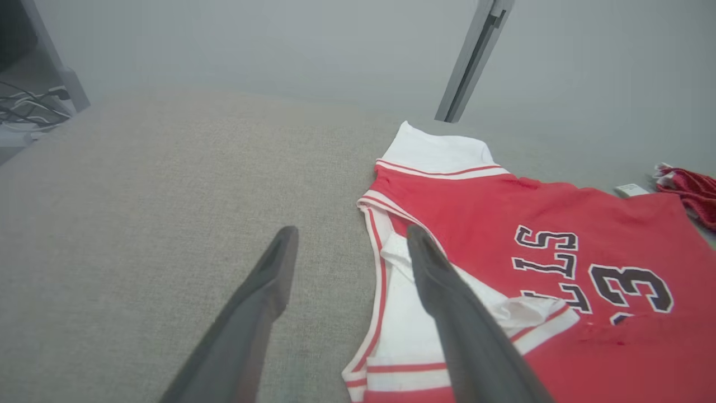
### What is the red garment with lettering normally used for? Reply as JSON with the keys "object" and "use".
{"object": "red garment with lettering", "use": "wearing as clothing"}

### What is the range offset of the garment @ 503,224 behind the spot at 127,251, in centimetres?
6

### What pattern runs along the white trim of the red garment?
Red stripes

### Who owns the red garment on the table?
The photo can't show who owns it.

